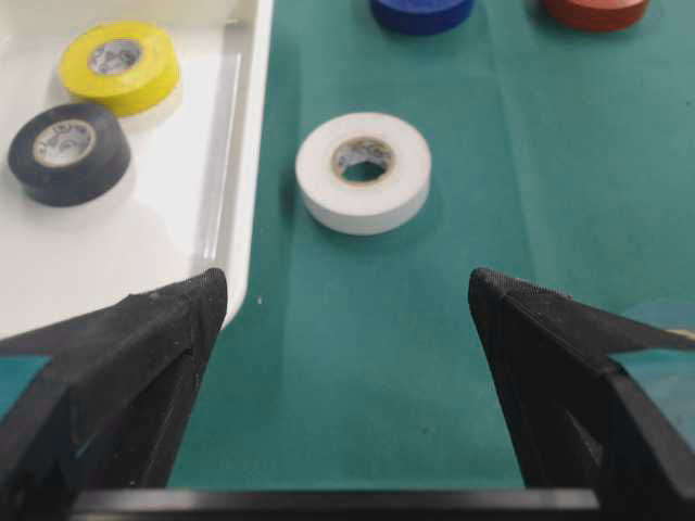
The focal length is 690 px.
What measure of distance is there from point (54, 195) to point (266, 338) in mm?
154

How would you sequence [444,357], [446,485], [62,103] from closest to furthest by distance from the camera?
[446,485] < [444,357] < [62,103]

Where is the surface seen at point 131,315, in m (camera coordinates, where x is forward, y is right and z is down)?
(0.122, -0.036, 0.011)

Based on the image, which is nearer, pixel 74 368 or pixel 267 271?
pixel 74 368

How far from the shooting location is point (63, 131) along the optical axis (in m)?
0.414

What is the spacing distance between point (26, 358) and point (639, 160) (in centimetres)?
37.9

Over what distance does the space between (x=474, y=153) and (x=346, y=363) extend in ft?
0.502

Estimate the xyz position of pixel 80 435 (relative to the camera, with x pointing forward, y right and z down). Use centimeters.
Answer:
(9.2, -3.4, 2.4)

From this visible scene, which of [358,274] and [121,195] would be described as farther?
[121,195]

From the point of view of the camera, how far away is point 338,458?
31.7 cm

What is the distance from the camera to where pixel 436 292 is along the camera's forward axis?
14.20 inches

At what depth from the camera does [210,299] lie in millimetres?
152

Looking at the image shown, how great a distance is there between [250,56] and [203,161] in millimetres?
70

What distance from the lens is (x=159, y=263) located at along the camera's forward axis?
38.2cm

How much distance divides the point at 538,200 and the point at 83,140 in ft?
0.877

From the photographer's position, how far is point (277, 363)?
0.345 meters

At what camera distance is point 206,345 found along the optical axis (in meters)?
0.153

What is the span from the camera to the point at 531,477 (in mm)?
128

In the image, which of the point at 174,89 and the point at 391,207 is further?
the point at 174,89

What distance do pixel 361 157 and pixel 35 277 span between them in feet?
0.643

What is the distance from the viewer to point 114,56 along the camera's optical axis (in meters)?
0.447

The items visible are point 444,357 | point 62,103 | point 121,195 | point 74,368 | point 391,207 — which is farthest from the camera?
point 62,103

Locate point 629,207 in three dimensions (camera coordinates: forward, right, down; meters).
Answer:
(0.381, 0.162, -0.026)
